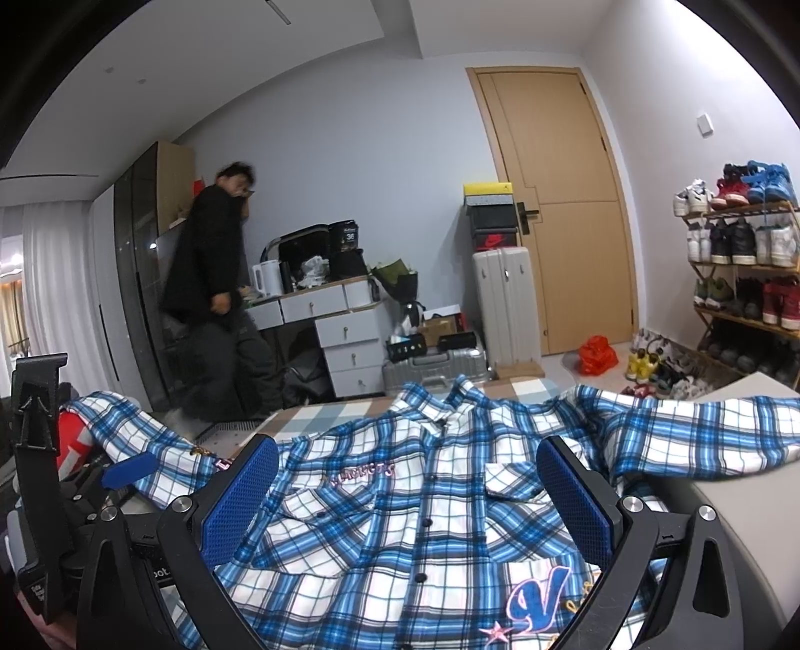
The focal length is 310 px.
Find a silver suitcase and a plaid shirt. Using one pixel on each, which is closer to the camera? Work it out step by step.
Silver suitcase: pixel (434, 371), depth: about 128.0 cm
Plaid shirt: pixel (412, 526), depth: about 31.5 cm
Comparison: 31.5 < 128.0
Answer: plaid shirt
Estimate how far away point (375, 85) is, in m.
1.494
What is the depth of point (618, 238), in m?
1.670
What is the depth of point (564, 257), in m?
1.746
